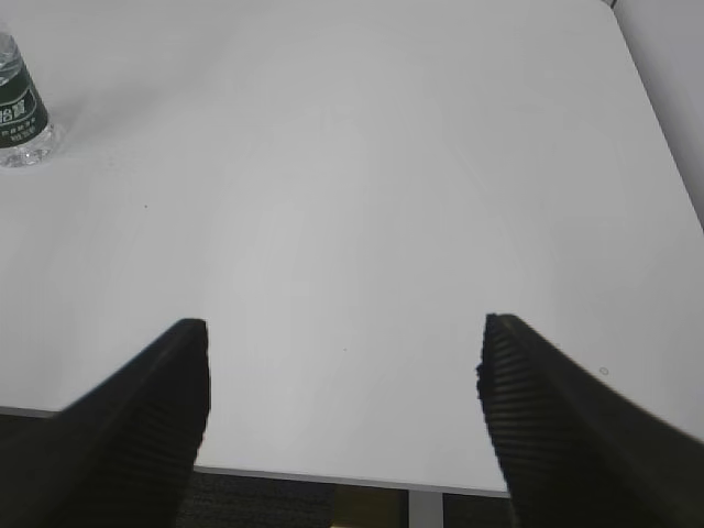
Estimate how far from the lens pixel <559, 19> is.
It's 64.2 centimeters away.
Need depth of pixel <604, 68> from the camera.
The depth is 59.1 centimeters.
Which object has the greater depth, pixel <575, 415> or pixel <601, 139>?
The more distant is pixel <601, 139>.
